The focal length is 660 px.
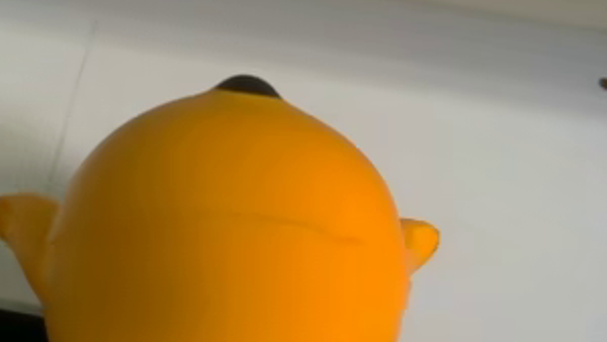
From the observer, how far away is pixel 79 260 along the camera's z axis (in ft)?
0.247

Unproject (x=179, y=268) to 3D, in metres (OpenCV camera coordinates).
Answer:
(-0.014, 0.011, 0.070)

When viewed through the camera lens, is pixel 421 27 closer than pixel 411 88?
No

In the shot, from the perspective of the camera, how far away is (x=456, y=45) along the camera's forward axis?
1.156 feet

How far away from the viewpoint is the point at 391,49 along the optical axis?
1.122 feet

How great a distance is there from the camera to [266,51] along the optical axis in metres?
0.325

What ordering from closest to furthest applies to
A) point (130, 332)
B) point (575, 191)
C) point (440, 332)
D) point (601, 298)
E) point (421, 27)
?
point (130, 332), point (440, 332), point (601, 298), point (575, 191), point (421, 27)

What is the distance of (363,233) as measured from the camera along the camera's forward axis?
0.270 feet

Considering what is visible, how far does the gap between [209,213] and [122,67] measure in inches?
9.66

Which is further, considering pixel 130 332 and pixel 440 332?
pixel 440 332

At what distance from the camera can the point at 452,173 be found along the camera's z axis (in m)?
0.308

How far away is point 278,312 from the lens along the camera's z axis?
0.071 metres

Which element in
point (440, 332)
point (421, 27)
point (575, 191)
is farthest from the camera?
point (421, 27)

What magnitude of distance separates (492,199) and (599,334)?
0.222 ft

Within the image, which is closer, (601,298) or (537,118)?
(601,298)

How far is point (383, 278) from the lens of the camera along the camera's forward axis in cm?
8.3

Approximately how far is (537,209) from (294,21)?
14.3cm

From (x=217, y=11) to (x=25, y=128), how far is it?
0.378 feet

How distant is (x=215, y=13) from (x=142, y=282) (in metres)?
0.279

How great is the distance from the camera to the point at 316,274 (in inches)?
2.93

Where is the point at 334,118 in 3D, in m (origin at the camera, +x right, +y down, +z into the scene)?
(0.013, -0.024, 0.311)

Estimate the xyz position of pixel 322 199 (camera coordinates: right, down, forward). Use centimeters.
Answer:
(0.2, 0.3, 8.0)

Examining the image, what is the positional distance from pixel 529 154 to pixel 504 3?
0.089 metres
